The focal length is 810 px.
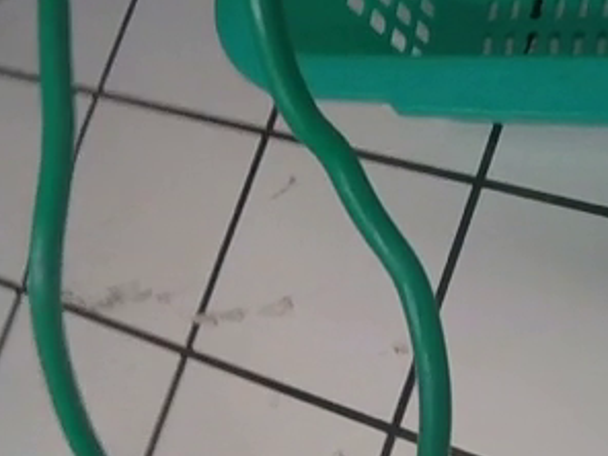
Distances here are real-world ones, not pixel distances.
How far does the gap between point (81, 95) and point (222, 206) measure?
0.347ft

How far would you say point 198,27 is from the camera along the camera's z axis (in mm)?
396

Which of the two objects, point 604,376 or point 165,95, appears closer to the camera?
point 604,376

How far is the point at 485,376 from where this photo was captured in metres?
0.29

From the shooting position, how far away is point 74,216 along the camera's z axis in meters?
0.40

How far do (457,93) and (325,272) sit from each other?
0.14 m

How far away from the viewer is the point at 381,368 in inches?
12.05

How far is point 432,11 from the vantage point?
32.2cm

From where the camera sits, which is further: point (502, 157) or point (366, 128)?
point (366, 128)

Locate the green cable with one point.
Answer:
(428,331)

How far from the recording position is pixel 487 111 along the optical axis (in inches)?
7.97

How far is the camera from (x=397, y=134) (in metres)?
0.33

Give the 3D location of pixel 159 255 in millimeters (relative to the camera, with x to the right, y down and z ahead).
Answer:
(-62, 13, 369)

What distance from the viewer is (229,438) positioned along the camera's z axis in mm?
327

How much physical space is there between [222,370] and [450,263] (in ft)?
0.34

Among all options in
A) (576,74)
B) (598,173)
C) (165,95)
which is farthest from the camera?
(165,95)

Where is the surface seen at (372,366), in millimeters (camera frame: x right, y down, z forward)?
(27, 53, 308)

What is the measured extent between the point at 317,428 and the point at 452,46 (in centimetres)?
15.9
